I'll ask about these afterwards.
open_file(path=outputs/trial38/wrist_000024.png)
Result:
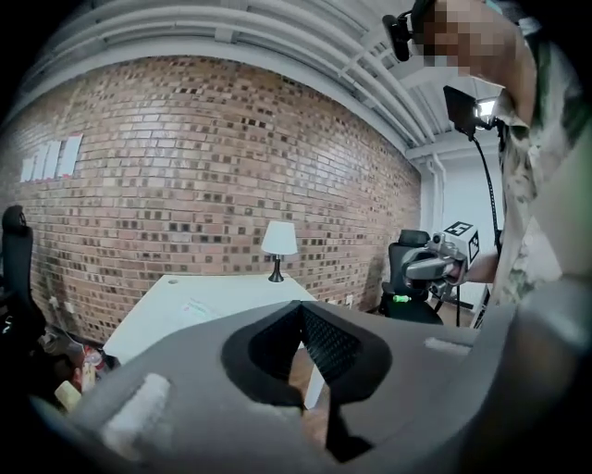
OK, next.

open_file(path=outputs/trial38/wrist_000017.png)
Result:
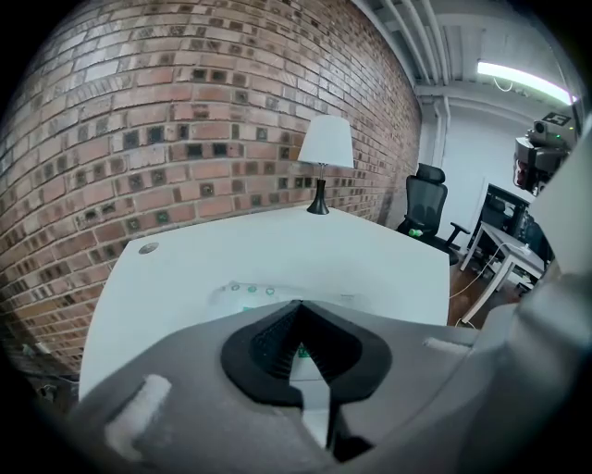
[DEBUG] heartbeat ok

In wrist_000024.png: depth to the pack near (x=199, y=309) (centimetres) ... 44
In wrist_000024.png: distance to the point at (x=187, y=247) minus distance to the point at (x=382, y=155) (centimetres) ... -72
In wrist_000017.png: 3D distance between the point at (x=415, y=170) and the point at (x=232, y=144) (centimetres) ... 307
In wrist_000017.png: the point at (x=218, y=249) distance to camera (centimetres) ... 30
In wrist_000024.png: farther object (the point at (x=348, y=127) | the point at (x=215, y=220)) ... point at (x=348, y=127)
